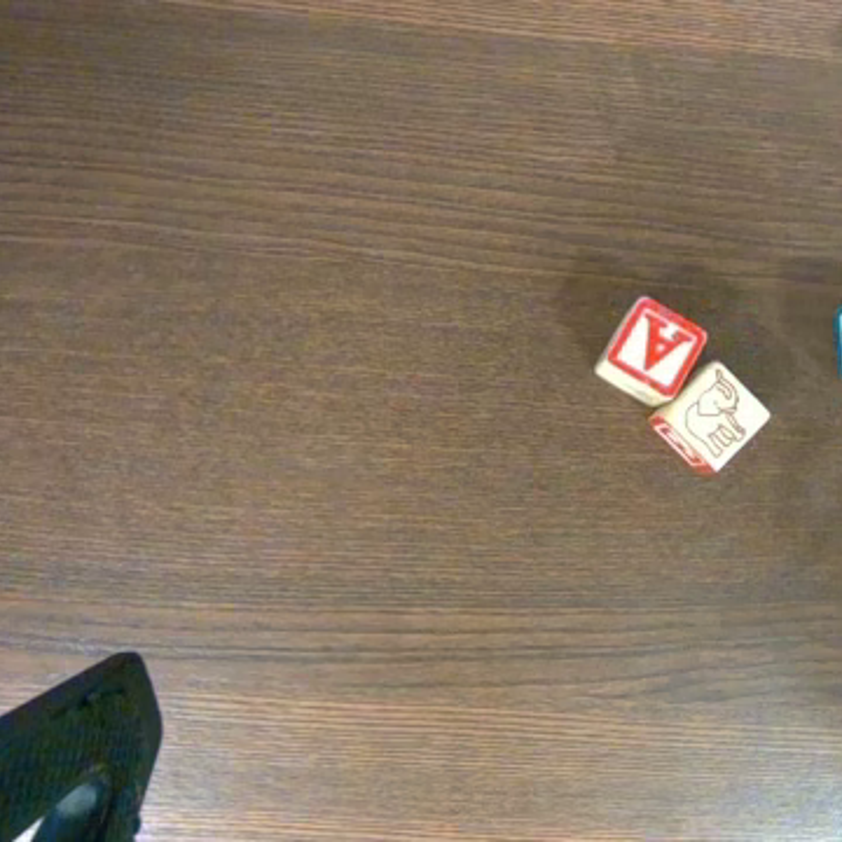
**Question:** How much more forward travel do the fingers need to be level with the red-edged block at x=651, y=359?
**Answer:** Approximately 197 mm.

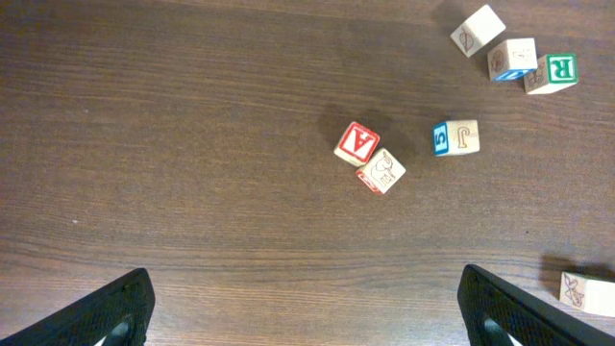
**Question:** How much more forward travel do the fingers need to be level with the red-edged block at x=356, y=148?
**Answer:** Approximately 196 mm.

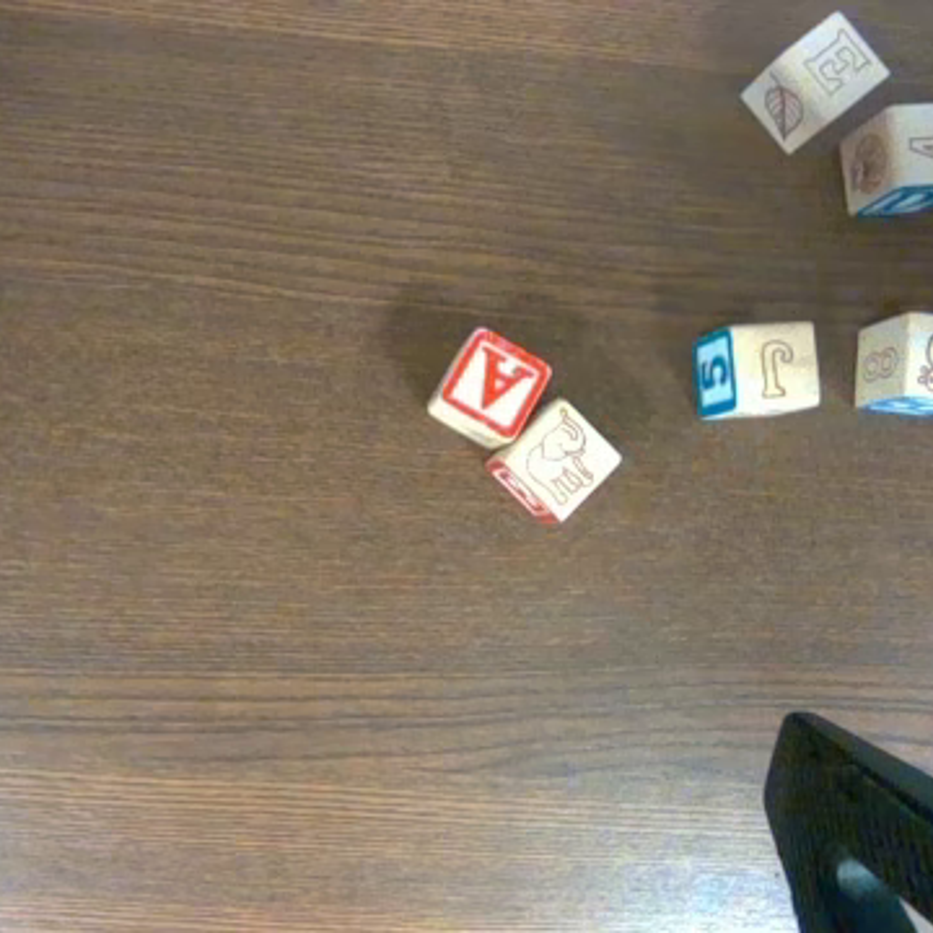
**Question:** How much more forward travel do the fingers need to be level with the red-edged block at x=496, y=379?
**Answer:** Approximately 200 mm.

